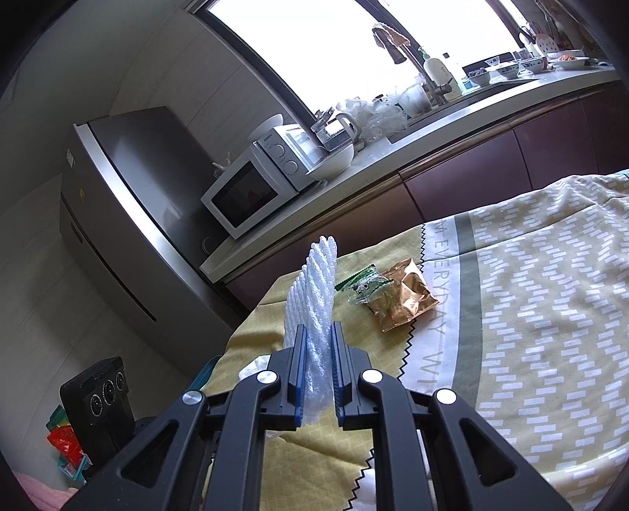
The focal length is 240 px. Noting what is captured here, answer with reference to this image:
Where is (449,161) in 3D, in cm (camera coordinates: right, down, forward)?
(30.8, -25.9, 45.8)

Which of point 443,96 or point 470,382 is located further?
point 443,96

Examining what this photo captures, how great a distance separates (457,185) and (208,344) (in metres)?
1.14

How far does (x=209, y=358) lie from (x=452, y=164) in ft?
4.27

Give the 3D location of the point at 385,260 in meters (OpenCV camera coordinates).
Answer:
(0.097, -0.018, 0.332)

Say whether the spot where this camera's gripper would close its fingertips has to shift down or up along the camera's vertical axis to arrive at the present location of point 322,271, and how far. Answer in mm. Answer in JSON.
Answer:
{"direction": "up", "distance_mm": 37}

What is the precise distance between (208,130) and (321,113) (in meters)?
0.63

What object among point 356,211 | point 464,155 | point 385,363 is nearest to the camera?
point 385,363

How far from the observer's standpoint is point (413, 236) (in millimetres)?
321

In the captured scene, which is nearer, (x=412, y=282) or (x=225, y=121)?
(x=412, y=282)

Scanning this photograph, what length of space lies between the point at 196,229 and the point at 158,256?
0.22 meters

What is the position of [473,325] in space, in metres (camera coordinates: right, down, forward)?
(0.136, 0.045, 0.174)

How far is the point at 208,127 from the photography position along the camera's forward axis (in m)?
1.03

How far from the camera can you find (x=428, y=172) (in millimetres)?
488

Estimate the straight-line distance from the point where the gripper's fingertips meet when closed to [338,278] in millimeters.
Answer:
263

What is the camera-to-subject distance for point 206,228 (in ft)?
3.14

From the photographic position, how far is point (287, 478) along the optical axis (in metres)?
0.16

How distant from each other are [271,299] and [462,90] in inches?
43.23

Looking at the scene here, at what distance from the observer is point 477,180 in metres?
0.46

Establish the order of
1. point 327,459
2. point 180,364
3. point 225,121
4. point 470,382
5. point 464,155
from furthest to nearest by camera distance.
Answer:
1. point 180,364
2. point 225,121
3. point 464,155
4. point 327,459
5. point 470,382

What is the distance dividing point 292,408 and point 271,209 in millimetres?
851

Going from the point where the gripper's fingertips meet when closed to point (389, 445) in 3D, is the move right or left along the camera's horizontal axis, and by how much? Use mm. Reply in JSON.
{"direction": "right", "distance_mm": 17}

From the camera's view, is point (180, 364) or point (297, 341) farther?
point (180, 364)

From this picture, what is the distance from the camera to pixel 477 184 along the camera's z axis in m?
0.46

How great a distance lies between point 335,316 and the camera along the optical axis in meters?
0.32

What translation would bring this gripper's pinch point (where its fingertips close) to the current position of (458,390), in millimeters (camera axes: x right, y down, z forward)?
(105, 52, 13)

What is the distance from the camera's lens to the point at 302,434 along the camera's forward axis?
0.644 ft
